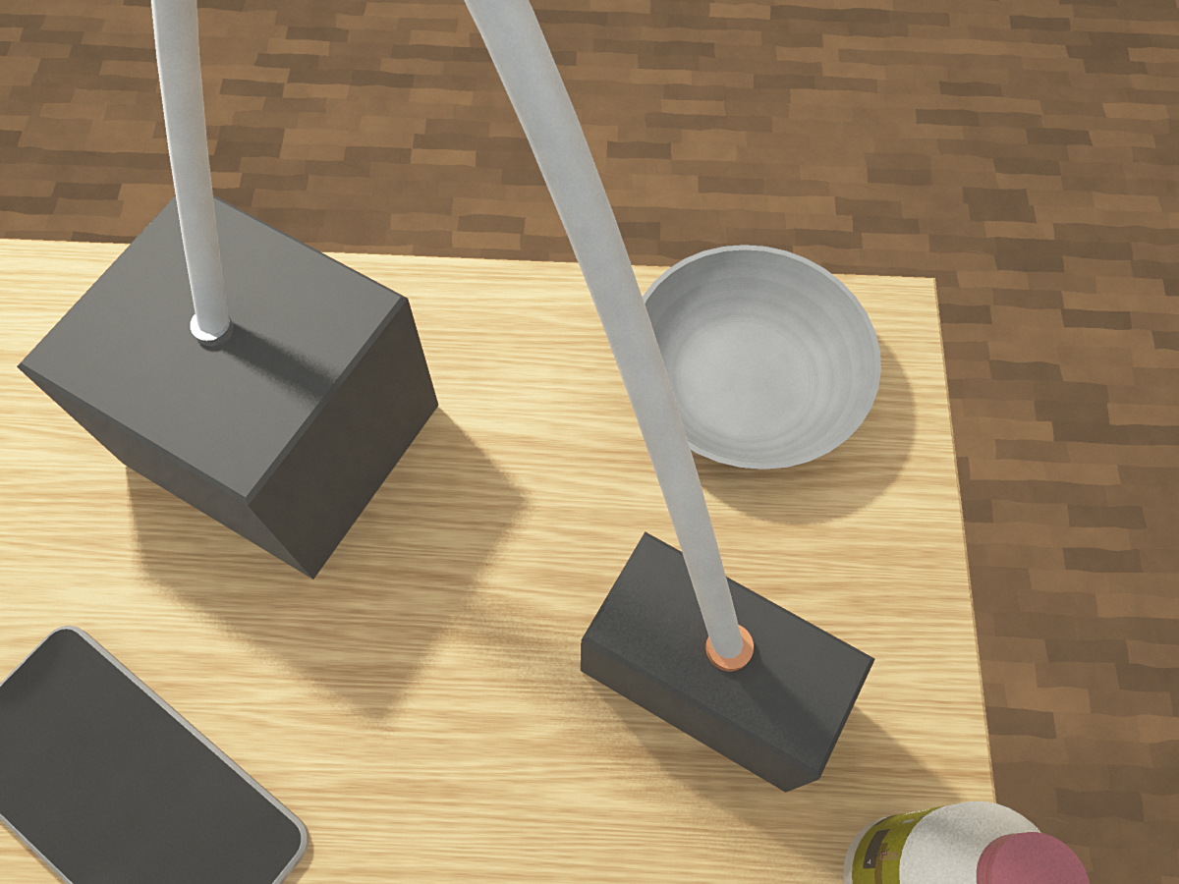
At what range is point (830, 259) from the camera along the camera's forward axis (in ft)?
4.639

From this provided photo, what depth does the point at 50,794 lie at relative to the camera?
1.405 ft

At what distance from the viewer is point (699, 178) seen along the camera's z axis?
146.8 centimetres

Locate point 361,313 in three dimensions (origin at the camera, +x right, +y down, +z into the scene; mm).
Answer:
(-95, -53, 411)

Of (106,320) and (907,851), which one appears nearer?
(907,851)

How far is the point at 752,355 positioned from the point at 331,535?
9.19 inches

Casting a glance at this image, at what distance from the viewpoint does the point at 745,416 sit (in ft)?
1.672

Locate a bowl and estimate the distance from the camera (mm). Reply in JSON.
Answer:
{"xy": [763, 355], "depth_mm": 524}

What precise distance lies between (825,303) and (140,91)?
1370 millimetres

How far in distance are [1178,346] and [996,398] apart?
10.92 inches

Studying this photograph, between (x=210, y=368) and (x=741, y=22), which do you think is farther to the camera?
(x=741, y=22)

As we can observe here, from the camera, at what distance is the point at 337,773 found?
1.447 ft

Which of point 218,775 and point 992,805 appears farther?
point 218,775

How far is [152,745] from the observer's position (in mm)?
437

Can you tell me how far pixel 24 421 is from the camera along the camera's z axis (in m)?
0.507

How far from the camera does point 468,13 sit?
5.227 feet

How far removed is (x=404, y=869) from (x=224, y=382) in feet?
0.722

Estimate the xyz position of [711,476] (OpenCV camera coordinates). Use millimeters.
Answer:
(62, 18, 501)
